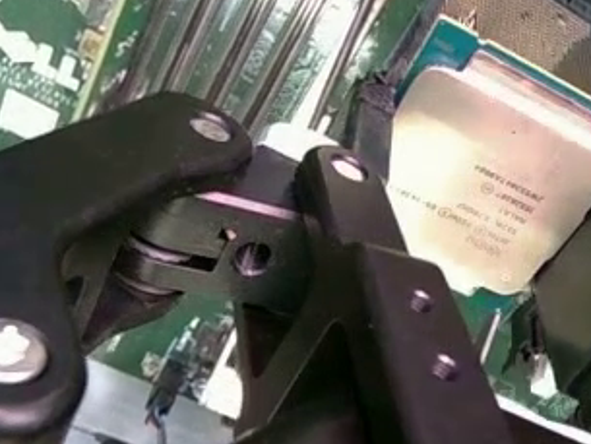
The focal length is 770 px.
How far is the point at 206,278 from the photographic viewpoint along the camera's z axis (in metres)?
0.108

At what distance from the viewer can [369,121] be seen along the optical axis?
5.21 inches

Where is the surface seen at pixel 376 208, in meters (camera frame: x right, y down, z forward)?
(0.011, -0.002, 0.105)

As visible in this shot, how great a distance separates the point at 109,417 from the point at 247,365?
0.650ft

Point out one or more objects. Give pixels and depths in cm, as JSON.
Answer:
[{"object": "flat silver square cpu", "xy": [510, 159], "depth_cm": 13.9}]

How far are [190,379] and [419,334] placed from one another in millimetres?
182

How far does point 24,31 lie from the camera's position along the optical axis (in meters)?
0.190

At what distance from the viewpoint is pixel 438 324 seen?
0.270 ft

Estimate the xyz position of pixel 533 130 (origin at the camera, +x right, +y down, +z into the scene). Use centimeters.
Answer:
(4.3, -1.7, 13.5)

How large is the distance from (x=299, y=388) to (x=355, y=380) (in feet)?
0.050

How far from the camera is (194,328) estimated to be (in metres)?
0.238

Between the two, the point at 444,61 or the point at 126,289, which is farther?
the point at 444,61

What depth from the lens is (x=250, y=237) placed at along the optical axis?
0.107 metres

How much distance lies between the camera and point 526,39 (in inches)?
6.55

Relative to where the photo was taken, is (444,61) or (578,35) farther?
(578,35)

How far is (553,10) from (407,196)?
0.055m

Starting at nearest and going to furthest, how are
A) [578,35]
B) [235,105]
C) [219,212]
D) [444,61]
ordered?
[219,212] < [444,61] < [578,35] < [235,105]

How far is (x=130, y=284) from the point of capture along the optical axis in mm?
107
